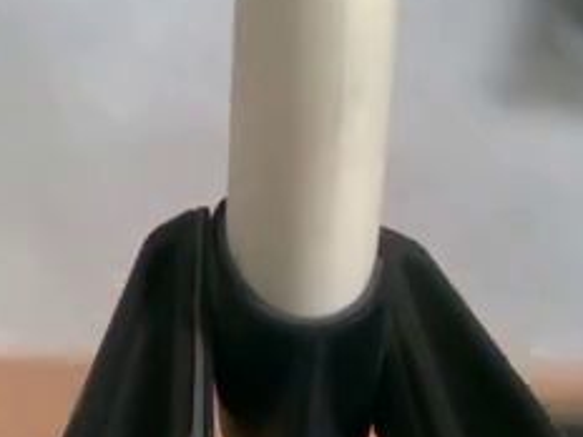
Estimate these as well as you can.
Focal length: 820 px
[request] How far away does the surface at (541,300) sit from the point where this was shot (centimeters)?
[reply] 93.8 cm
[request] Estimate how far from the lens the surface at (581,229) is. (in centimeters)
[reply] 89.0 cm
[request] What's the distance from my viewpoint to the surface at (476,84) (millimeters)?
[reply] 742 mm
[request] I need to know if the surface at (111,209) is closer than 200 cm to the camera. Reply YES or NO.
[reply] YES
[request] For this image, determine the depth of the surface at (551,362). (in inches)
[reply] 39.3 in
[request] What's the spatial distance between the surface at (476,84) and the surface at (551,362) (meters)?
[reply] 0.418 m
